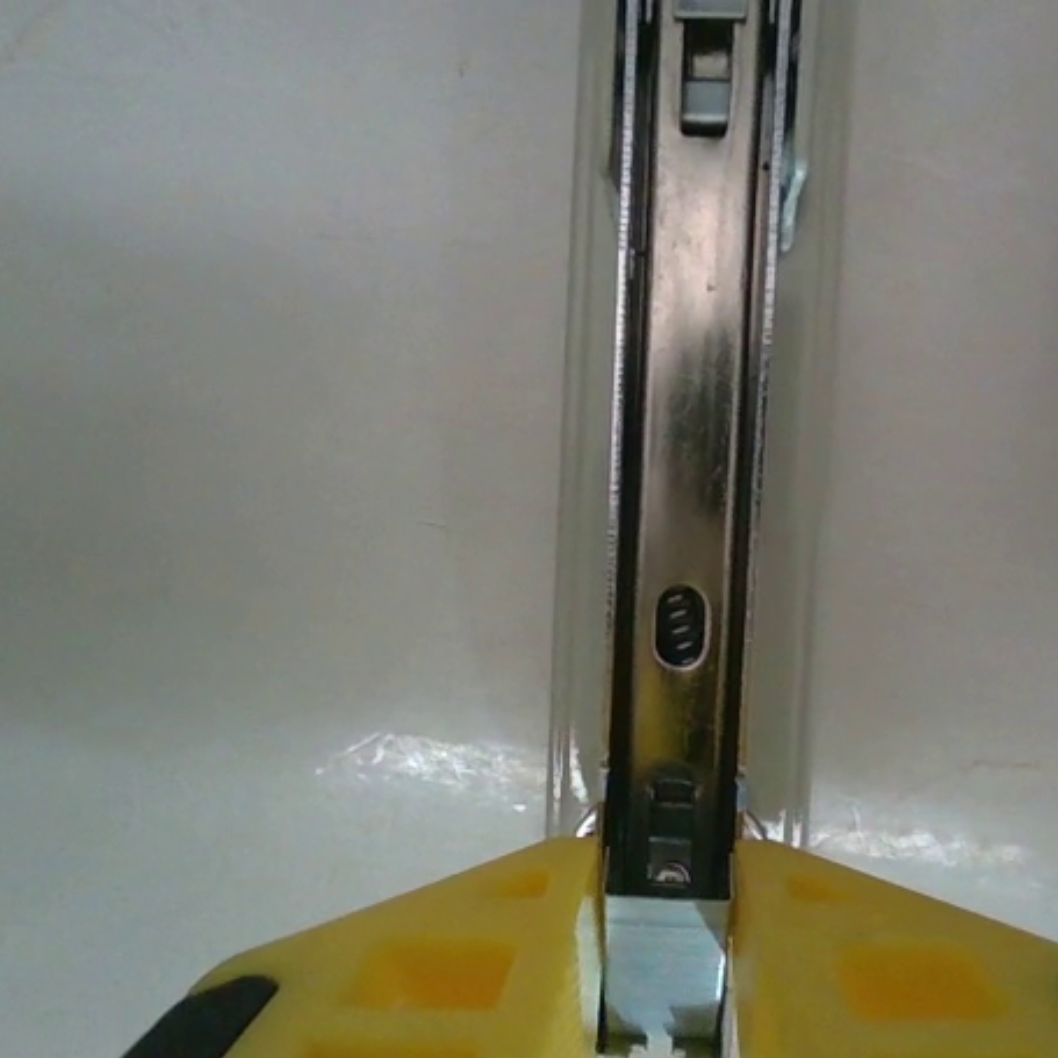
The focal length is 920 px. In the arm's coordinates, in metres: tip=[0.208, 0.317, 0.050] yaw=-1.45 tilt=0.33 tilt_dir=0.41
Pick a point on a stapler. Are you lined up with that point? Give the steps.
Stapler: at (687, 466)
Where the gripper would land: (674, 865)
Gap right in the picture ≈ 0.000 m
Gap up in the picture ≈ 0.042 m
Picture right, in the arm's axes = (cos(yaw), sin(yaw)) = (cos(-1.45), sin(-1.45)) = (0.121, -0.993)
Picture up, in the arm's axes = (-sin(yaw), cos(yaw)) = (0.993, 0.121)
Move = gap right × picture right + gap up × picture up = 0.000 × (0.121, -0.993) + 0.042 × (0.993, 0.121) = (0.042, 0.005) m
Target = tip + move = (0.208, 0.317) + (0.042, 0.005) = (0.250, 0.322) m
Length of the move = √(0.042² + 0.005²) = 0.042 m
Lined up (within 0.02 m)? 0.042 ≥ 0.02, so no
